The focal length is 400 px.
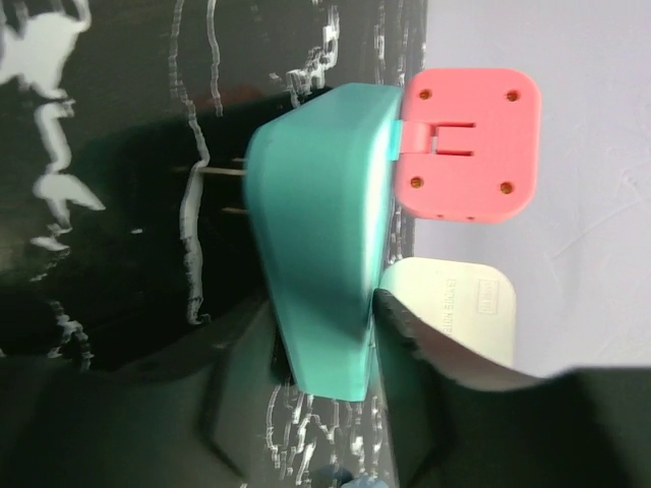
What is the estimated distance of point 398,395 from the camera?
0.09 metres

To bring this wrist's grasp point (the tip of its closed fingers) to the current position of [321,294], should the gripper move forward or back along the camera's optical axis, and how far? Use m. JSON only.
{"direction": "back", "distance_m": 0.029}

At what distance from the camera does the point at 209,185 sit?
11.8 centimetres

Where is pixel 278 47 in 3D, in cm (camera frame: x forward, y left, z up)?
(14.7, 1.8, 7.5)

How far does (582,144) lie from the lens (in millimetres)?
414

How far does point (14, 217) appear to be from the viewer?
0.07m

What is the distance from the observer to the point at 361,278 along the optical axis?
113 millimetres

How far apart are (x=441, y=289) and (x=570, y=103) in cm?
36.3

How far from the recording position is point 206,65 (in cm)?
11.3

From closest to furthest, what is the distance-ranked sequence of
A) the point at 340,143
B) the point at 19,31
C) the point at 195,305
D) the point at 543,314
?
1. the point at 19,31
2. the point at 340,143
3. the point at 195,305
4. the point at 543,314

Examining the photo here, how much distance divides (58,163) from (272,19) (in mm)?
98

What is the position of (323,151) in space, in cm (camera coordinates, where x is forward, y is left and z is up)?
(9.3, 0.1, 2.2)

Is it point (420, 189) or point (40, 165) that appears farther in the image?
point (420, 189)

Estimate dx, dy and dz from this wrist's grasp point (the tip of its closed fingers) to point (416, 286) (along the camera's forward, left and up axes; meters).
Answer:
(0.017, -0.039, 0.003)

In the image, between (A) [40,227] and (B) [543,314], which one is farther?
(B) [543,314]

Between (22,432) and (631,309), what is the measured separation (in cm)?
52.5

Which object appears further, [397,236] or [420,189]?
[397,236]

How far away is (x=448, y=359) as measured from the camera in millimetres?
81

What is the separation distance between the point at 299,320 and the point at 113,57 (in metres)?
0.09

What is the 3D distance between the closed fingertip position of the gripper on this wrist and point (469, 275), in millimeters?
65

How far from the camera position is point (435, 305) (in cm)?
16.4

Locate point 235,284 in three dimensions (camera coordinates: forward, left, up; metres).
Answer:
(0.136, 0.031, -0.012)

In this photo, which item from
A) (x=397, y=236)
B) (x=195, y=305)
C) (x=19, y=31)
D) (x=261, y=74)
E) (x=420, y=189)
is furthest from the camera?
(x=397, y=236)

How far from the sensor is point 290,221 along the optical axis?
0.10m

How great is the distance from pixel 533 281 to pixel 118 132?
0.46 meters

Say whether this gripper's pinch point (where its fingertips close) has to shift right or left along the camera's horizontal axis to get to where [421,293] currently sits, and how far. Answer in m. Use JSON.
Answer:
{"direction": "right", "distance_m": 0.041}
